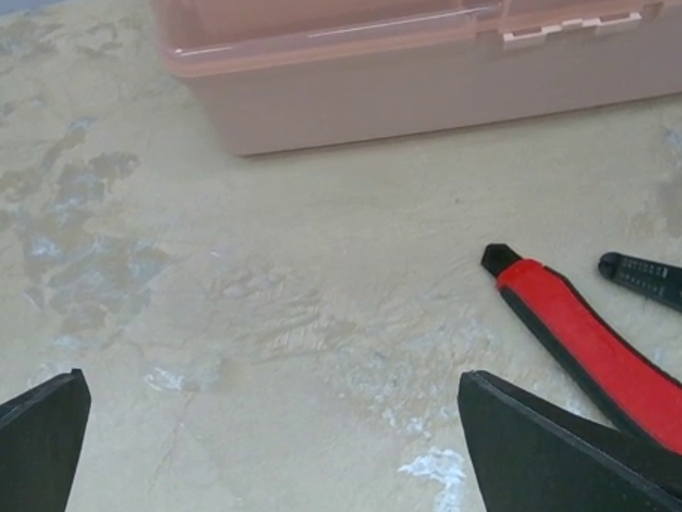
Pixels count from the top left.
**Estimate the distance between the camera and the red utility knife at (609, 358). Tell me briefly.**
About 346mm from the camera.

**What's the camera depth reading for the point at (276, 505)? Answer in a sentence.**
I'd estimate 345mm.

**How long would a straight line from the red utility knife at (609, 358) to the point at (88, 275) be? Answer in a sentence.**
They're about 311mm apart.

**What's the spatial distance between the point at (621, 245) and the point at (246, 211)? Answer in a sentence.**
It's about 228mm.

